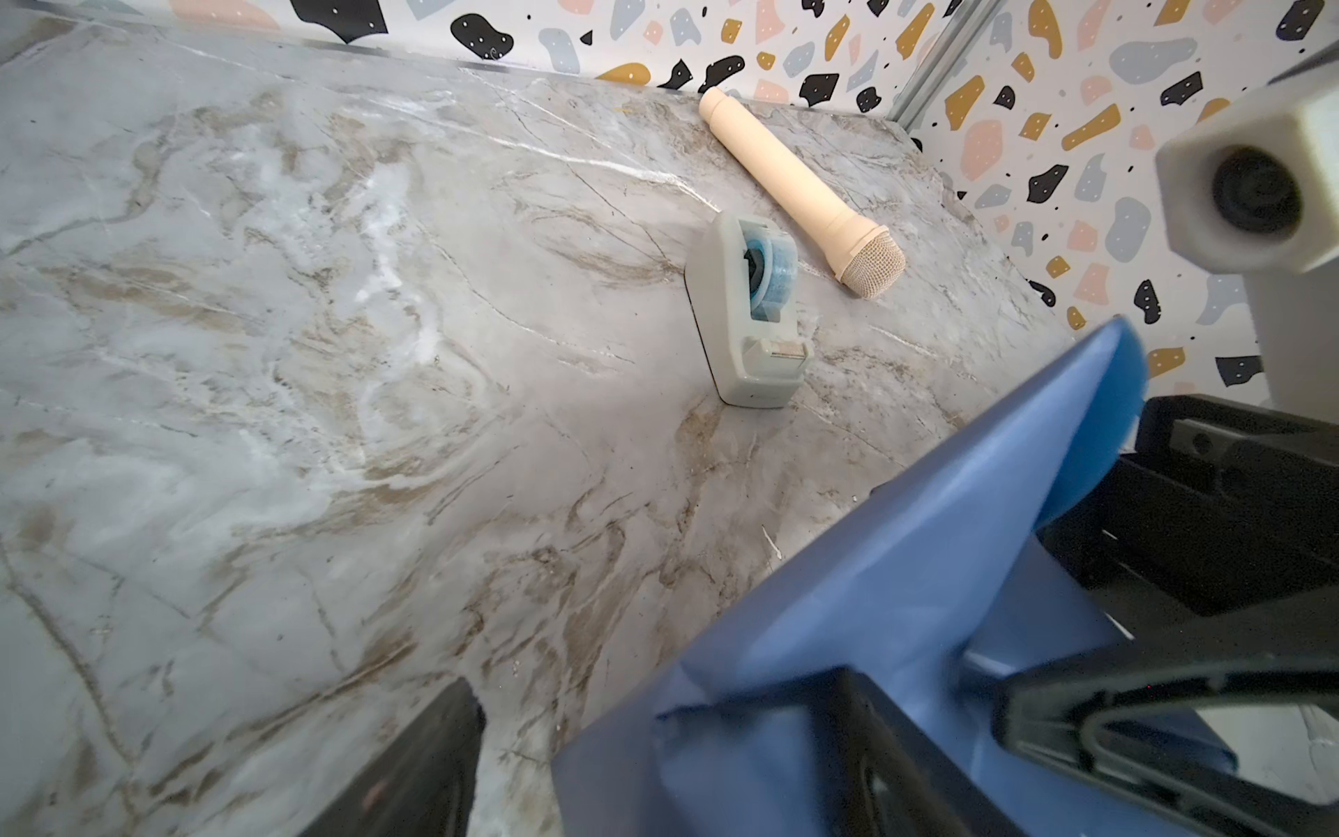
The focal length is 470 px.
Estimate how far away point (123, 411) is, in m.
0.187
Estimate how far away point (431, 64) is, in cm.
34.9
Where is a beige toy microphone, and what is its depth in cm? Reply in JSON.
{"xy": [867, 259], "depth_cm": 37.0}
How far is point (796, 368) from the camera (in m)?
0.284
